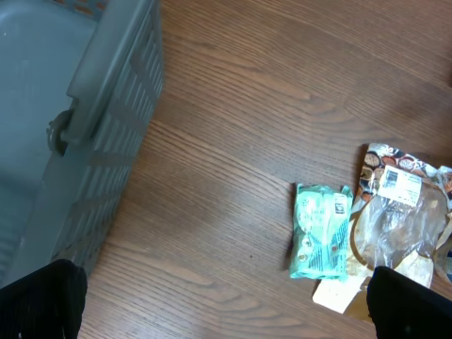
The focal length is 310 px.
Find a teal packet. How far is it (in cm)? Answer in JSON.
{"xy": [323, 203], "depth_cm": 38.9}
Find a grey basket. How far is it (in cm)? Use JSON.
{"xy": [22, 185], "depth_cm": 37.4}
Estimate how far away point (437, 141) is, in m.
0.421
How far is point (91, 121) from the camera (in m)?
0.164
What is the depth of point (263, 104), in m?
0.412
